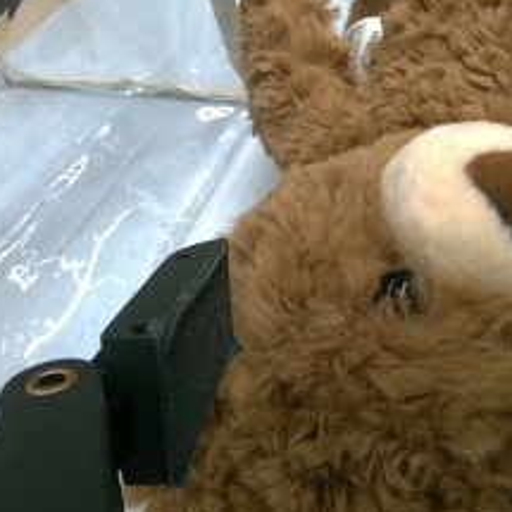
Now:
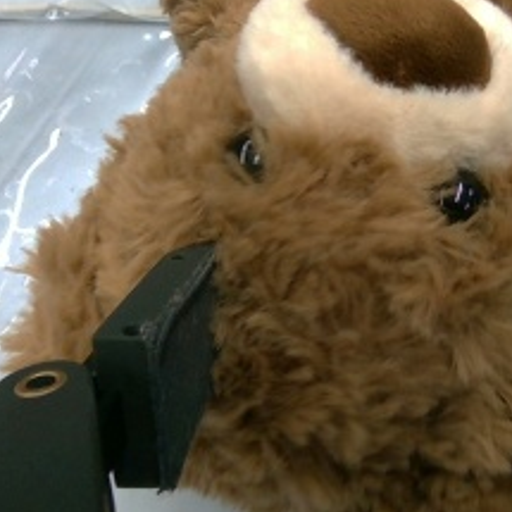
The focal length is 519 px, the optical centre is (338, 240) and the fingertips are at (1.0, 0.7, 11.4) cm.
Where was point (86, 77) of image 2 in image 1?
[151, 146]
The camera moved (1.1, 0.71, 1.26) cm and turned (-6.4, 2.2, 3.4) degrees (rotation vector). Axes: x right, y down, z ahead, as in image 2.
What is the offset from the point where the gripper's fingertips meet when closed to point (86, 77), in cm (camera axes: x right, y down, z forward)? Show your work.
Match in image 1: (151, 146)
Lens distortion: small
With the camera's turn undone = (151, 146) rotated by (6.4, -2.2, -3.4) degrees = (116, 95)
Disparity in x = 116 − 86 = 30 px
Pixels from centre = 116 − 338 = -222 px
Depth = (focal length × move right − pixels from centre × move ahead) / disparity = (519 × 1.1 − (-222) × 1.26) / 30 = (570.9 − (-279.72)) / 30 = 850.62 / 30 = 28.4 cm
Right of the camera = (x − centre x) × depth / focal length = (86 − 338) × 28.4 / 519 = -13.8 cm
Down from the camera = (y − centre y) × depth / focal length = (77 − 240) × 28.4 / 519 = -8.9 cm
Offset = (right, down, depth) − fingertips = (-13.8, -8.9, 28.4) − (1.0, 0.7, 11.4) = (-14.8, -9.6, 17.0) cm
Between the fingers? no
